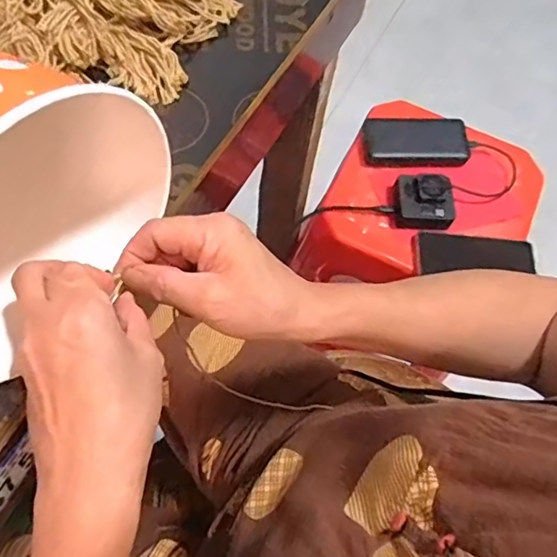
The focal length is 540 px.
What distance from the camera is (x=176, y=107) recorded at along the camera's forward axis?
40.9 centimetres

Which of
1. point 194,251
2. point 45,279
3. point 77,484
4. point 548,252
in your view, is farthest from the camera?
point 548,252

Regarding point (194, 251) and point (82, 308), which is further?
point (194, 251)

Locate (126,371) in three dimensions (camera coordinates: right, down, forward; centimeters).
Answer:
(-7.5, 4.5, 26.8)

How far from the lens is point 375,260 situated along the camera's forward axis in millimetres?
772

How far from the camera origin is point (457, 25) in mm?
1793

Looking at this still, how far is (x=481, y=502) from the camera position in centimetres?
27.1

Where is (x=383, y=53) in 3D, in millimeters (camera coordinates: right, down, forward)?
(352, -755, 1783)

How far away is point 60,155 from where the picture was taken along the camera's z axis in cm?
36.2

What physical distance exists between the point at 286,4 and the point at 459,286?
0.281 m

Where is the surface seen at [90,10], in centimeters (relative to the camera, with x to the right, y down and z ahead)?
(-14.0, -19.9, 38.9)

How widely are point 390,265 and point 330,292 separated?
437mm

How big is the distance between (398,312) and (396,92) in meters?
1.608

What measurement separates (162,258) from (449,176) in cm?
59.8

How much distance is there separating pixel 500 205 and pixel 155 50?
1.926ft

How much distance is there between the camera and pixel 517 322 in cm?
38.6

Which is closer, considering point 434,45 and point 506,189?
point 506,189

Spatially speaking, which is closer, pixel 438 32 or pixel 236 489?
pixel 236 489

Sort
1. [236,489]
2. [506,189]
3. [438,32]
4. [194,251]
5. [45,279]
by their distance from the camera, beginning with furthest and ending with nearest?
[438,32]
[506,189]
[236,489]
[194,251]
[45,279]

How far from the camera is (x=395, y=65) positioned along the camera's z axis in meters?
1.803

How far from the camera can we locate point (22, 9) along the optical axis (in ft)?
1.285

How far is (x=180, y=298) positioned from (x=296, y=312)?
7.1cm

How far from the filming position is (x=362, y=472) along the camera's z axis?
34.6 centimetres
